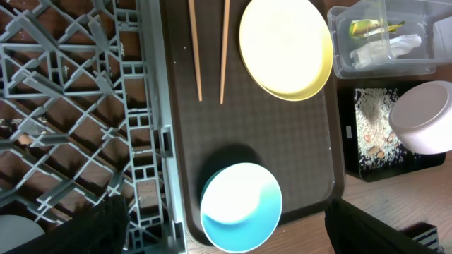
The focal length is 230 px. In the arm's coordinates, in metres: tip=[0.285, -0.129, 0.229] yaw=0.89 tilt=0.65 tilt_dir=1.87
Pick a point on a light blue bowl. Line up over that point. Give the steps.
Light blue bowl: at (241, 197)
Going straight down, the gripper lands at: (170, 170)
Error right in the image ≈ 0.122 m
Error up in the image ≈ -0.055 m
Image right, in the arm's axes = (cos(yaw), sin(yaw)) = (cos(0.89), sin(0.89)) = (0.629, 0.777)
Image up, in the arm's axes = (-sin(yaw), cos(yaw)) = (-0.777, 0.629)
Move = error right × image right + error up × image up = 0.122 × (0.629, 0.777) + (-0.055) × (-0.777, 0.629) = (0.119, 0.060) m
Target = tip + move = (0.285, -0.129) + (0.119, 0.060) = (0.404, -0.069) m
Length of the move = √(0.119² + 0.060²) = 0.133 m
Lined up before moving (within 0.02 m)? 0.133 ≥ 0.02, so no
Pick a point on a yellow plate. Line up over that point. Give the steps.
Yellow plate: at (284, 38)
Going straight down, the gripper lands at: (170, 170)
Error right in the image ≈ 0.200 m
Error up in the image ≈ 0.208 m
Image right, in the arm's axes = (cos(yaw), sin(yaw)) = (cos(0.89), sin(0.89)) = (0.629, 0.777)
Image up, in the arm's axes = (-sin(yaw), cos(yaw)) = (-0.777, 0.629)
Move = error right × image right + error up × image up = 0.200 × (0.629, 0.777) + 0.208 × (-0.777, 0.629) = (-0.036, 0.286) m
Target = tip + move = (0.285, -0.129) + (-0.036, 0.286) = (0.249, 0.157) m
Length of the move = √((-0.036)² + 0.286²) = 0.288 m
Lined up before moving (within 0.02 m)? 0.288 ≥ 0.02, so no
